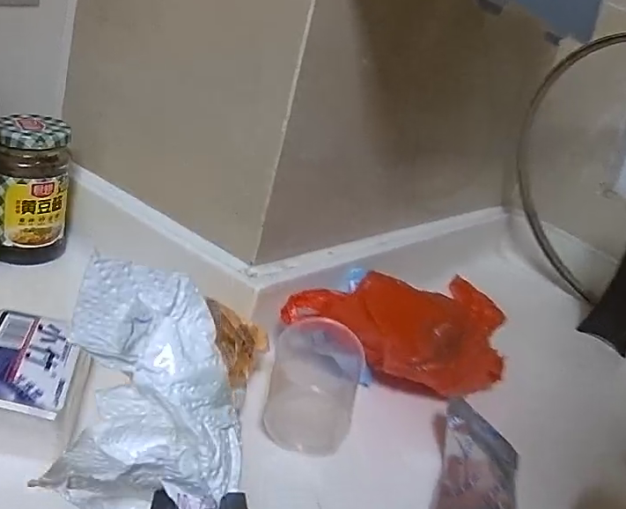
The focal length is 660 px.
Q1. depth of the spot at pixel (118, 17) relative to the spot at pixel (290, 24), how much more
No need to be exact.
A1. 3 inches.

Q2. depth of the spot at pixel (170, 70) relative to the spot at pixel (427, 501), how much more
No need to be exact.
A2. 3 inches.

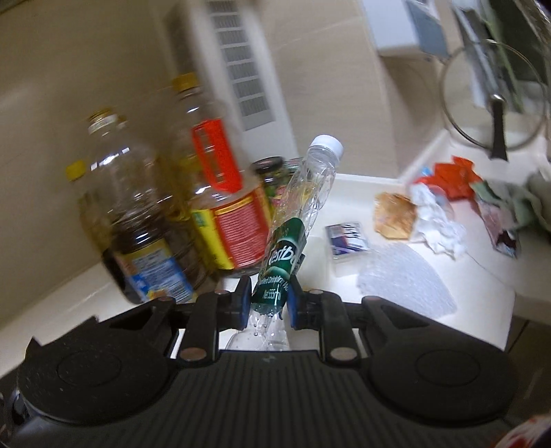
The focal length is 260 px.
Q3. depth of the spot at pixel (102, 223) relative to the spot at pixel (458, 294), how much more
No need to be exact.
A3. 2 inches.

